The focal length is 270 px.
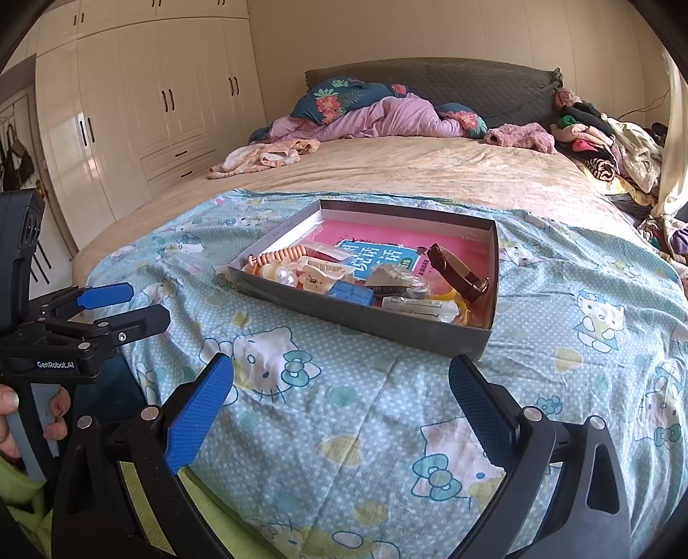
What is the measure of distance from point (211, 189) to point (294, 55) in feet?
7.225

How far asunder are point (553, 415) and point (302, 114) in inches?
62.73

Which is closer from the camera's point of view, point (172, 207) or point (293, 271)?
point (293, 271)

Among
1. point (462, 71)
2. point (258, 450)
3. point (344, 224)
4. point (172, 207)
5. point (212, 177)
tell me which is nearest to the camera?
point (258, 450)

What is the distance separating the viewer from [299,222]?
1.399ft

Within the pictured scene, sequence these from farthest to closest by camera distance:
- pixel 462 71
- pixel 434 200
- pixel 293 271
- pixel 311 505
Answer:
1. pixel 462 71
2. pixel 434 200
3. pixel 293 271
4. pixel 311 505

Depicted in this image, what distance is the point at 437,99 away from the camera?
1554mm

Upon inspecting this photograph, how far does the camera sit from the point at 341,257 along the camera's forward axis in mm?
334

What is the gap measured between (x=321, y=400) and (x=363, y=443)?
2.01 inches

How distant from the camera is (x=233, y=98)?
6.909 ft

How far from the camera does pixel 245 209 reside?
1.922ft

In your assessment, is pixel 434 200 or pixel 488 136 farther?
pixel 488 136

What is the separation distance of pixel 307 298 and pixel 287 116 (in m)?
1.486

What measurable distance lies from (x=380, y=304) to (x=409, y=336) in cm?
5.1

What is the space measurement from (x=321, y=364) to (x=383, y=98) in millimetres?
1618

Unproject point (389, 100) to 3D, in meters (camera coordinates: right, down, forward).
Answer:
(0.268, -1.044, 1.297)

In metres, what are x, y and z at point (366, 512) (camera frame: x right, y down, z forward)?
(0.016, 0.158, 0.130)

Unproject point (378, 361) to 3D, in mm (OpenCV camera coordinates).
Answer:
(31, 74, 233)

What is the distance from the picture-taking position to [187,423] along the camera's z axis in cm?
6.7

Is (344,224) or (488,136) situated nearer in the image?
(344,224)

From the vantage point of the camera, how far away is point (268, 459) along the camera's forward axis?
167 millimetres

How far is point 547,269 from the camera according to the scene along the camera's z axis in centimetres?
28.4

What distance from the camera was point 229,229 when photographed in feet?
1.524
